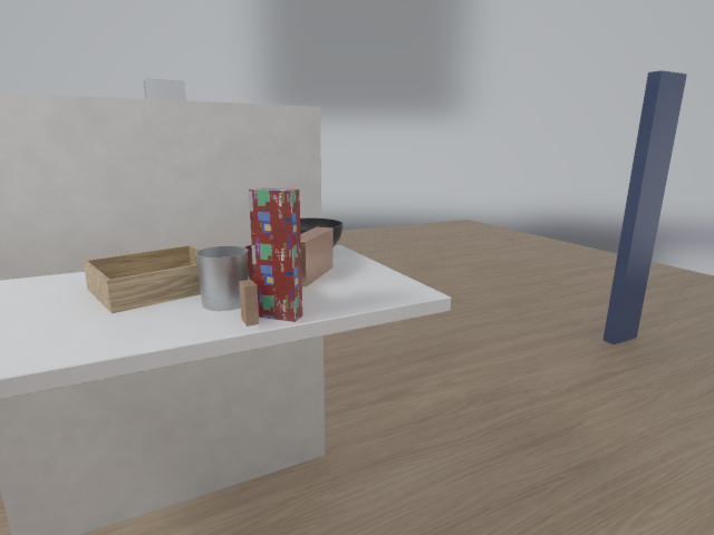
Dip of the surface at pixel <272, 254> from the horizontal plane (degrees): 90 deg
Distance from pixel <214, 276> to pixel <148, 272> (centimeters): 29 centimeters
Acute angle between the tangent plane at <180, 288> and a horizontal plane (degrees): 90 deg
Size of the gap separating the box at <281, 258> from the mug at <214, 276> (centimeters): 4 centimeters
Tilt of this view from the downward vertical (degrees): 74 deg
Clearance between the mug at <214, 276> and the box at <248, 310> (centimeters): 5 centimeters
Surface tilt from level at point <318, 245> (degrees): 90 deg
